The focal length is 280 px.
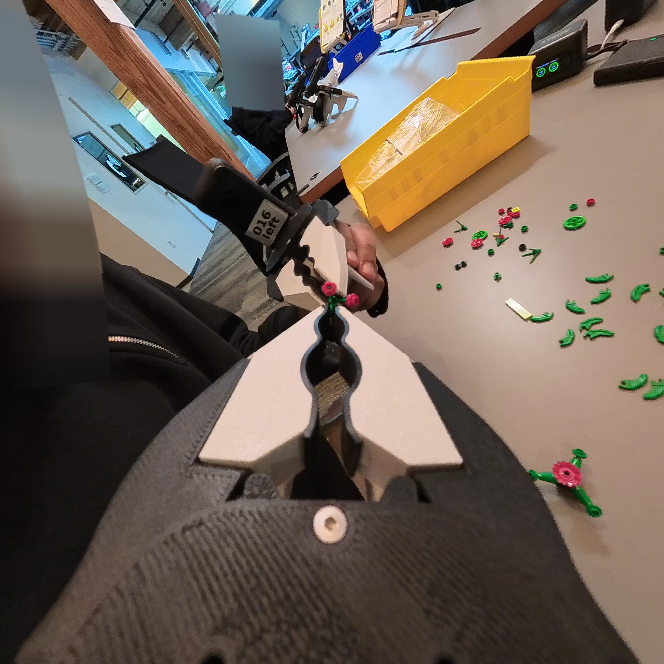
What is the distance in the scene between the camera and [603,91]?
0.411 meters

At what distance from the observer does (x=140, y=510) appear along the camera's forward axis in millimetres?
55

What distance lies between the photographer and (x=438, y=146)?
432 mm

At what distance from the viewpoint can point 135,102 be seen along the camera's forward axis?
4917mm

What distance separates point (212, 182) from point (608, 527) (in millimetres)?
373

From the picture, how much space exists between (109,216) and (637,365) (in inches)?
177.17

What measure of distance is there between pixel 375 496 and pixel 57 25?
6740 millimetres

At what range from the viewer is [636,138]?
1.093 feet

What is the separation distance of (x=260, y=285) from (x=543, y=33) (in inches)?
90.87

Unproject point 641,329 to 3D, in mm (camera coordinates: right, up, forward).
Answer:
(256, 2, 230)

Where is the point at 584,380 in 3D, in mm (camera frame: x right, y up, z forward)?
(211, -41, 233)

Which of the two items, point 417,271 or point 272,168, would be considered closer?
point 417,271

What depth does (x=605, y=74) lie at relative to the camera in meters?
0.406

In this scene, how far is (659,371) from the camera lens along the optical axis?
0.688ft

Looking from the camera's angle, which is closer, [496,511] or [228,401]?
[496,511]

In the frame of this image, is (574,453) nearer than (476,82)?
Yes

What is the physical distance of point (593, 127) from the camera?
0.383 m

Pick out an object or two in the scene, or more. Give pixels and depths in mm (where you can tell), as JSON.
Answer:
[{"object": "small green flower stem", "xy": [332, 303]}, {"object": "yellow bin", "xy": [449, 144], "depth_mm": 434}, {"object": "grey table", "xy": [467, 395]}]
